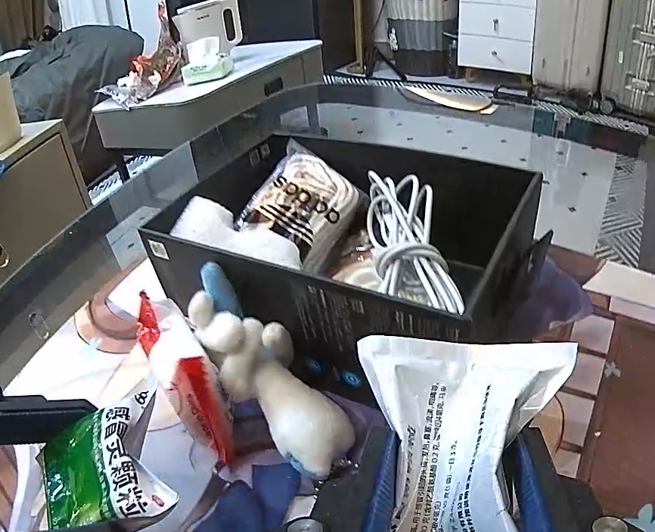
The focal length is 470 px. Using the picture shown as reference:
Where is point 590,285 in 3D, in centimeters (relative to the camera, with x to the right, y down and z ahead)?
(16.0, 0.9, 25.2)

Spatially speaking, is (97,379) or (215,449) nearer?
(215,449)

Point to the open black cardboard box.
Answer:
(356, 303)

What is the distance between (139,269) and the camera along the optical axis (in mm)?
339

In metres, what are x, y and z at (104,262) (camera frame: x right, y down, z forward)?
(-0.196, -0.009, 0.371)

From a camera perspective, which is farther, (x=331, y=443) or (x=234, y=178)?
(x=234, y=178)

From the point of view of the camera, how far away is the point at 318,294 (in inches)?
7.07

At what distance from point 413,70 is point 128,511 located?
2.32 meters

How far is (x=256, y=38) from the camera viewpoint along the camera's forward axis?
95.91 inches

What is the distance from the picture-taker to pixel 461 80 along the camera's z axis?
199.6 centimetres

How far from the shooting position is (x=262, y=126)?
1.896 feet

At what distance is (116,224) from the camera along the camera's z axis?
42.4cm

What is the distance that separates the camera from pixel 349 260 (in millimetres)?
276

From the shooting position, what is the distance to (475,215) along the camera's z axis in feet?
0.82

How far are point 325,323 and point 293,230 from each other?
0.270 ft

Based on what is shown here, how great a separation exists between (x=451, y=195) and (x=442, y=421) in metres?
0.17

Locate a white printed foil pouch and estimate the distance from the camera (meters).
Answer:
[463,455], 0.101 meters

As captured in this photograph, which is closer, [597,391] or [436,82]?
[597,391]

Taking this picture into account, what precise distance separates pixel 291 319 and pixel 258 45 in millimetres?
1569
